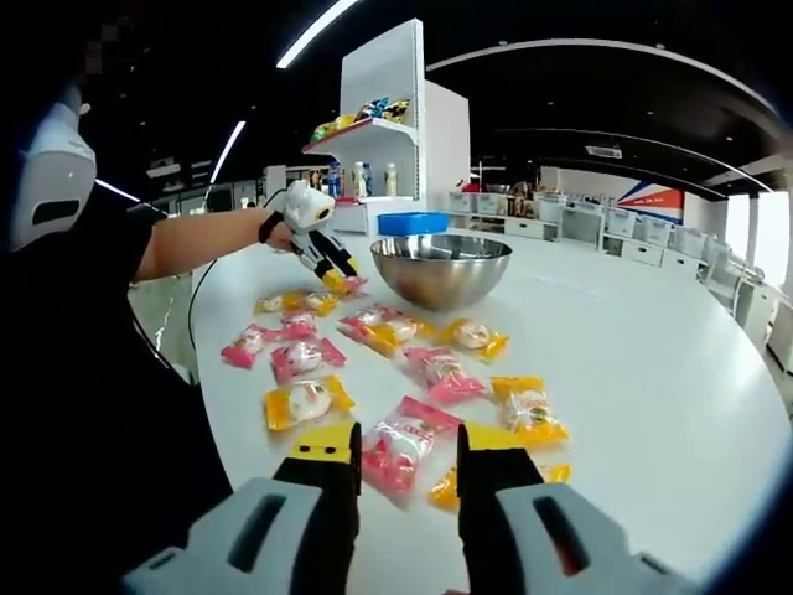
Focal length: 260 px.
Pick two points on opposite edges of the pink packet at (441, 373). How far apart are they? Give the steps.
Real span ~ 3.6 cm
Edge pixels: (427, 387), (457, 359)
Span in the image = sqrt((457 - 427)**2 + (387 - 359)**2) = 41 px
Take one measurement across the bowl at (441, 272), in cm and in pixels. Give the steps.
Real span ~ 15.8 cm
Edge pixels: (379, 272), (503, 272)
Span in the image = 503 - 379 = 124 px
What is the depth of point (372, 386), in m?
0.223
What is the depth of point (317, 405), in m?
0.180
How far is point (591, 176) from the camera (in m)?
5.251
